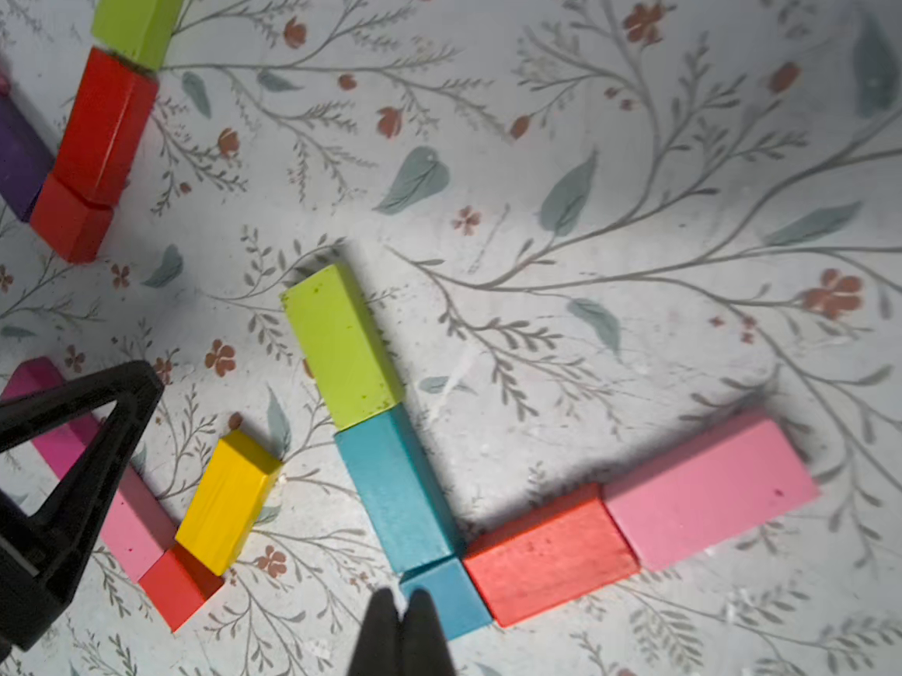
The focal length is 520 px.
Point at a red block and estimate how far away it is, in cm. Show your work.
Position in the image: (556, 554)
Edges: (480, 593), (616, 526)
Size in the image = √((616 - 480)² + (593 - 526)²) = 152 px
Real size ≈ 5.8 cm
Distance from the camera = focal length · real size / size in the image = 520 · 5.8 / 152 = 19.8 cm
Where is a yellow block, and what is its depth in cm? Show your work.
Position in the image: (240, 473)
Edges: (200, 561), (255, 441)
Size in the image = √((255 - 200)² + (561 - 441)²) = 132 px
Real size ≈ 6.1 cm
Distance from the camera = focal length · real size / size in the image = 520 · 6.1 / 132 = 24.0 cm
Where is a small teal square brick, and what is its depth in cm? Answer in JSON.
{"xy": [463, 612], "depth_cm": 21.0}
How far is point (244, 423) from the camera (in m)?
0.25
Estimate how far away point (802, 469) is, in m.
0.17
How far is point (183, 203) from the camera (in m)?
0.25
